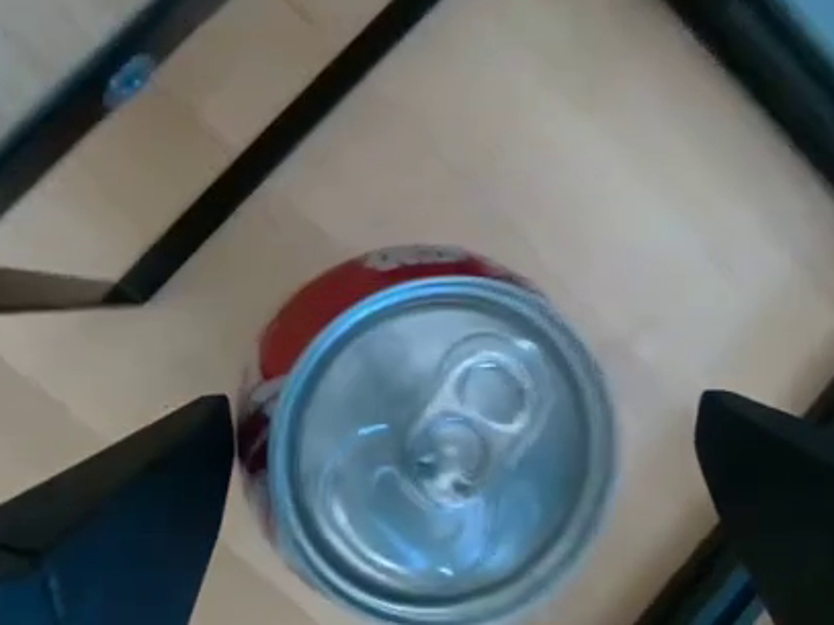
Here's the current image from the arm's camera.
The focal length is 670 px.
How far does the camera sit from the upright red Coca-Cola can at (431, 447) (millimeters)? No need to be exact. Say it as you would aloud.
One hundred three millimetres.

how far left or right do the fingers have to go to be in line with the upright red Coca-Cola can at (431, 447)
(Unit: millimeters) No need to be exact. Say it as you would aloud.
Left: five millimetres.

